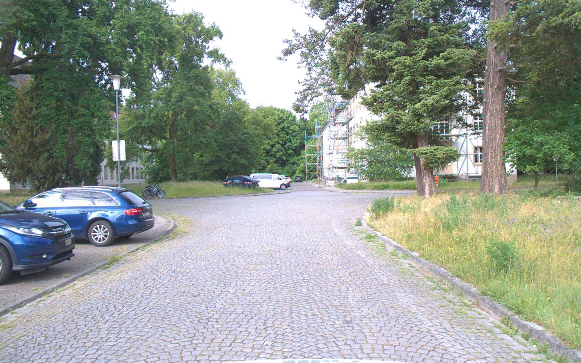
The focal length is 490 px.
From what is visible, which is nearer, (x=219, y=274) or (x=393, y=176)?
(x=219, y=274)

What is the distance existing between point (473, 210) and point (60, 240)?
32.0 feet

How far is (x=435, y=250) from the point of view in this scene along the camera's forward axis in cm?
898

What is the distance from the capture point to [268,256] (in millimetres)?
9634

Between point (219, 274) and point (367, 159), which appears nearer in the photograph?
point (219, 274)

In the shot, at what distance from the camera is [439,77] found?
20.0 meters

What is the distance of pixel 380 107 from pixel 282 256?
470 inches

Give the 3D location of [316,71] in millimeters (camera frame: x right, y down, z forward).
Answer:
(1047, -4994, 23945)

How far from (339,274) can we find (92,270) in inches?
187

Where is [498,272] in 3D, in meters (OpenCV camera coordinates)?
(2.69, 1.18, 6.47)

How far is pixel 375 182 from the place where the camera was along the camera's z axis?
47.8 meters

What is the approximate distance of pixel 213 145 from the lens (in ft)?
213

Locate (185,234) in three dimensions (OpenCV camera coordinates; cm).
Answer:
(-336, 163, 1493)

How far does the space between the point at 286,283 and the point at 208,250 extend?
14.2ft

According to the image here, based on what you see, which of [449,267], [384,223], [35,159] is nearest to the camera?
[449,267]

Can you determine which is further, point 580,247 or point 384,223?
point 384,223

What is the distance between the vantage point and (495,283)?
613 centimetres

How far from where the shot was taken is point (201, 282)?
7.37 metres

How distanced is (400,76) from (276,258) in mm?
12145

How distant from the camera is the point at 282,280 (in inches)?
293

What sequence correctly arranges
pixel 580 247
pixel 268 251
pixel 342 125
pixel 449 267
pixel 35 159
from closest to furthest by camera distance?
pixel 580 247 → pixel 449 267 → pixel 268 251 → pixel 35 159 → pixel 342 125

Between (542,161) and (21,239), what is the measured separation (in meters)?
17.0

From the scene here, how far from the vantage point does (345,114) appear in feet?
243
